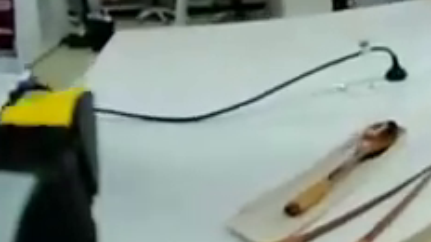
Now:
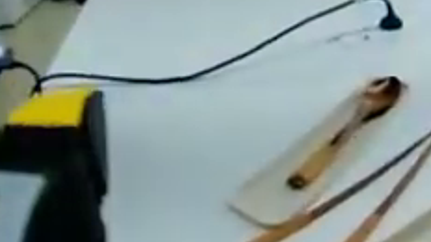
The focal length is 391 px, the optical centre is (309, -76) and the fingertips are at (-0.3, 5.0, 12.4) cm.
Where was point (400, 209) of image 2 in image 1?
[388, 235]
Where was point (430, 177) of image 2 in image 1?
[420, 209]
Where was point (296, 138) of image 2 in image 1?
[294, 173]
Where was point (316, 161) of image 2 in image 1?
[312, 192]
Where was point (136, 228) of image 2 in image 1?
[135, 240]
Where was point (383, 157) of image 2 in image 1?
[377, 191]
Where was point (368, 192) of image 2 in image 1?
[360, 220]
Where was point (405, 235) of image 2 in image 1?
out of view
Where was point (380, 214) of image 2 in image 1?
[369, 238]
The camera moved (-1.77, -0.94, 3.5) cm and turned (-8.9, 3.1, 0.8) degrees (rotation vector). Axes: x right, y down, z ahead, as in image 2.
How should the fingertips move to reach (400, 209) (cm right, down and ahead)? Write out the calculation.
Match in image 1: (388, 235)
Lens distortion: too large to triangulate
Depth by eye ≈ 23.2 cm
Right of the camera ≈ 6.9 cm
Down from the camera ≈ 21.6 cm
Offset = (right, down, depth) - fingertips = (6.9, 21.6, 23.2) - (-0.3, 5.0, 12.4) = (7.2, 16.6, 10.8) cm
Is that point where the fingertips would close? no
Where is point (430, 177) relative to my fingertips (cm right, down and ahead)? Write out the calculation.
Match in image 1: (420, 209)
Lens distortion: too large to triangulate
Depth by eye ≈ 26.2 cm
Right of the camera ≈ 10.0 cm
Down from the camera ≈ 21.0 cm
Offset = (right, down, depth) - fingertips = (10.0, 21.0, 26.2) - (-0.3, 5.0, 12.4) = (10.3, 16.0, 13.8) cm
Is that point where the fingertips would close? no
